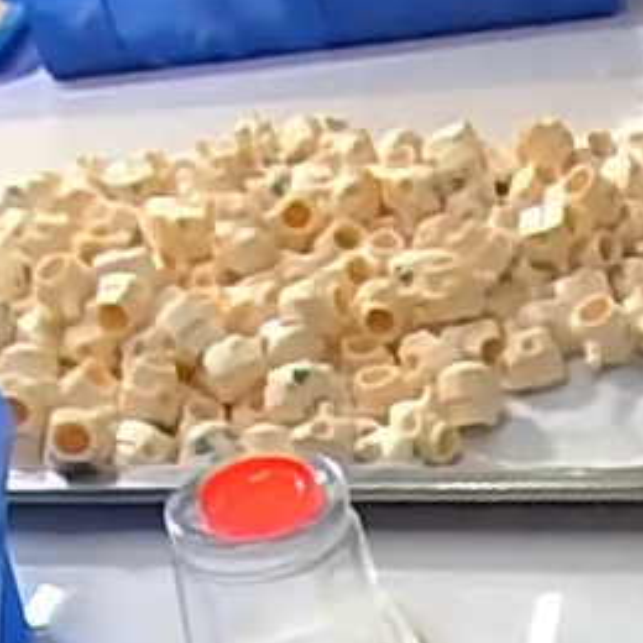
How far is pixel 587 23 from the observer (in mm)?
888

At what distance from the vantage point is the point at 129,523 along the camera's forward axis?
0.45m

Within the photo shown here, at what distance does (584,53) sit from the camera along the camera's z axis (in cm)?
90.3

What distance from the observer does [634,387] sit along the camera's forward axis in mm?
479

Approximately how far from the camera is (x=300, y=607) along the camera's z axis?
378 millimetres

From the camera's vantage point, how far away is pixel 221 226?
526mm

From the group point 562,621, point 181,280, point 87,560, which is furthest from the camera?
point 181,280

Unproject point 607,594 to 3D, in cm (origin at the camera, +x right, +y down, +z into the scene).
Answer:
(7.6, 7.2, 38.6)

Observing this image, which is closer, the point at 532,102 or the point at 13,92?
the point at 532,102

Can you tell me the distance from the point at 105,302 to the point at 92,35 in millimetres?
424

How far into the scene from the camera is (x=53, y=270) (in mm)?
512

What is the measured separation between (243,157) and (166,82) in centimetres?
31.0

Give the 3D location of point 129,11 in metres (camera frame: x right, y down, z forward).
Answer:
(-0.105, -0.172, 0.871)

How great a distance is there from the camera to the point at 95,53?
2.939 ft

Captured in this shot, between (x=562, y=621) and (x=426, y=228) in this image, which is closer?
(x=562, y=621)

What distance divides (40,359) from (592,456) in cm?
17.9

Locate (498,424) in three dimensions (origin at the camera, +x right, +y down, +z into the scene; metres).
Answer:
(0.056, 0.032, 0.467)

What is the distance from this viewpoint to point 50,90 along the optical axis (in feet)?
2.95

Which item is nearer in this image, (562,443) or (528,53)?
(562,443)

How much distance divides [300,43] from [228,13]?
4.9cm

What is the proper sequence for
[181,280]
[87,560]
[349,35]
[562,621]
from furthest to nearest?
[349,35], [181,280], [87,560], [562,621]

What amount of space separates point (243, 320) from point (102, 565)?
9.8cm

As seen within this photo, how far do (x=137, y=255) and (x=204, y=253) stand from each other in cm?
2.6
